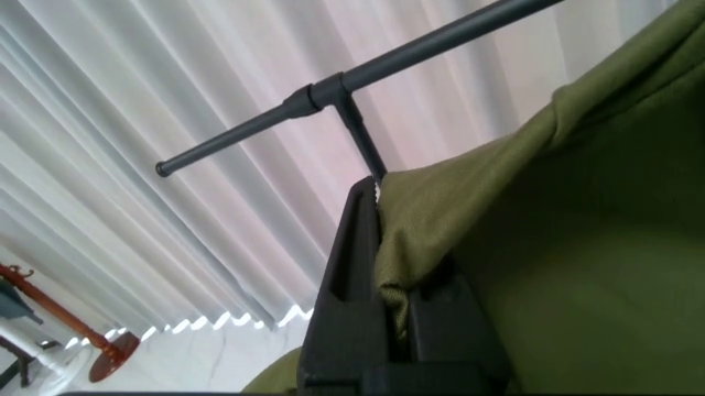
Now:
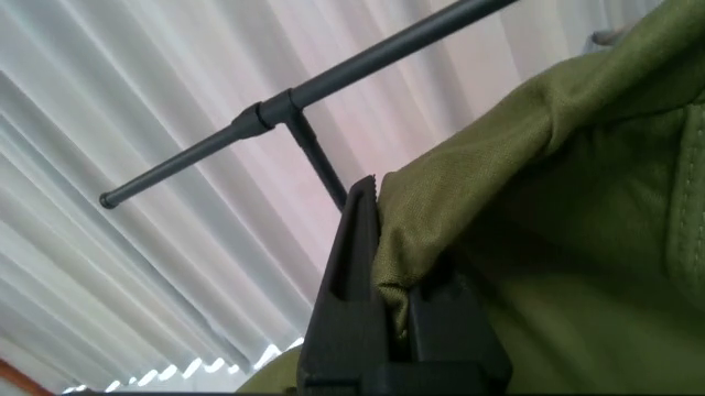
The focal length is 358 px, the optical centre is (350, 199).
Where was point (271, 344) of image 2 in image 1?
[295, 305]
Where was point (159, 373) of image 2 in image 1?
[191, 323]
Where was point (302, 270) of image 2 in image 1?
[328, 236]
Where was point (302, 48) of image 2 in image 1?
[339, 18]
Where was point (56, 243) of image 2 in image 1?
[100, 201]
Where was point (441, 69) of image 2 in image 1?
[481, 43]
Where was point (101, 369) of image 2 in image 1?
[140, 315]
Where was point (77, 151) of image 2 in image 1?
[119, 114]
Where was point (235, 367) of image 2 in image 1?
[260, 323]
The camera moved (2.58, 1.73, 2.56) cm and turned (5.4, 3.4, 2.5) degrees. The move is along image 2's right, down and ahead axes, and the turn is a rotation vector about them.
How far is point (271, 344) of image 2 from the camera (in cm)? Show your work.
Match in image 1: (295, 305)
Lens distortion: small
With the camera's turn undone = (295, 305) rotated by (-5.4, -3.4, -2.5) degrees = (276, 347)
Shift in x = 276 - 271 = 5 px, too small to triangulate
Estimated depth ~ 178.6 cm
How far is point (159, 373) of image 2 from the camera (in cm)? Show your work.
Match in image 1: (191, 323)
Lens distortion: small
With the camera's turn undone = (191, 323) rotated by (-5.4, -3.4, -2.5) degrees = (165, 374)
Shift in x = 165 - 159 = 6 px, too small to triangulate
Estimated depth ~ 208.1 cm
